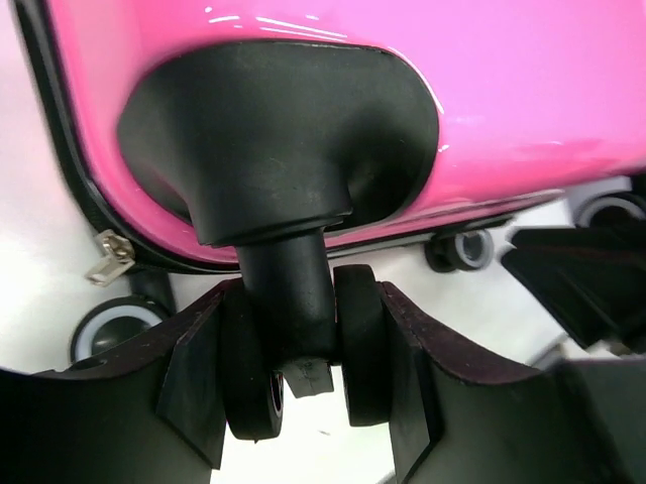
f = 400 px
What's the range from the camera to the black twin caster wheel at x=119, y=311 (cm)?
22.0 cm from the camera.
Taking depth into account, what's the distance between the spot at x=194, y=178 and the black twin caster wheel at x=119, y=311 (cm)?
That's roughly 15.9 cm.
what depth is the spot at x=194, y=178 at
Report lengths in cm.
The depth is 9.5 cm.
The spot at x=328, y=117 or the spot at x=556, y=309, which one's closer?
The spot at x=328, y=117, I think.
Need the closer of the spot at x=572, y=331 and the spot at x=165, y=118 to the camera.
The spot at x=165, y=118 is closest.
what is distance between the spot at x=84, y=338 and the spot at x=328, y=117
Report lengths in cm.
That's roughly 19.2 cm.
